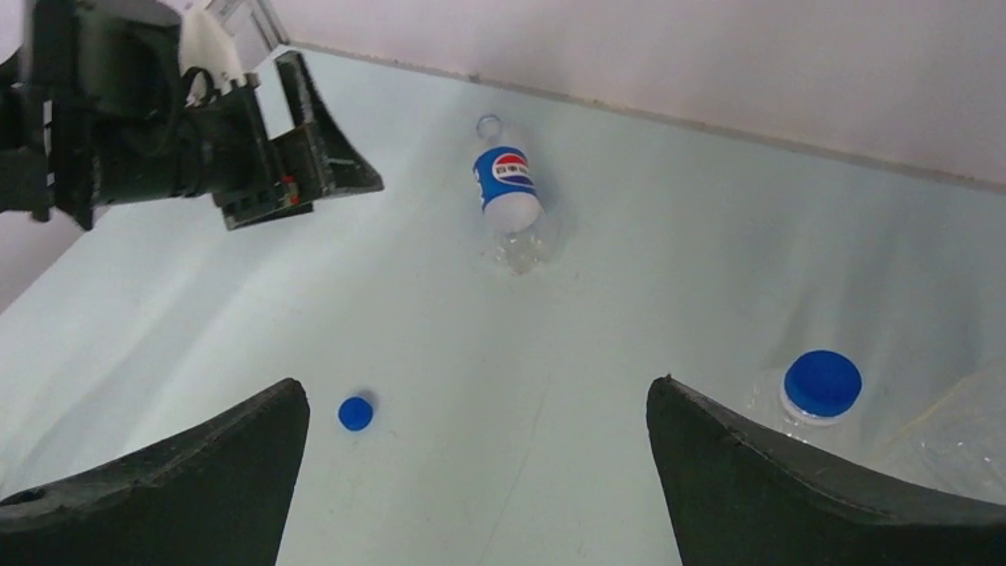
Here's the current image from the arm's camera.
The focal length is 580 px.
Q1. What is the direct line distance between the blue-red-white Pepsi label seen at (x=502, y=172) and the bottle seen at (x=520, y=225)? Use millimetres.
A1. 62 millimetres

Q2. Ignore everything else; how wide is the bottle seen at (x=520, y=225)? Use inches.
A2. 2.1 inches

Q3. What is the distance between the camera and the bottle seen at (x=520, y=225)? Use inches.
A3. 23.0 inches

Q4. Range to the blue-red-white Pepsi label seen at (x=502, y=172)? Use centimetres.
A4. 59.7 centimetres

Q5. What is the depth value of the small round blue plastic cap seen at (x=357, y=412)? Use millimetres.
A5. 531 millimetres

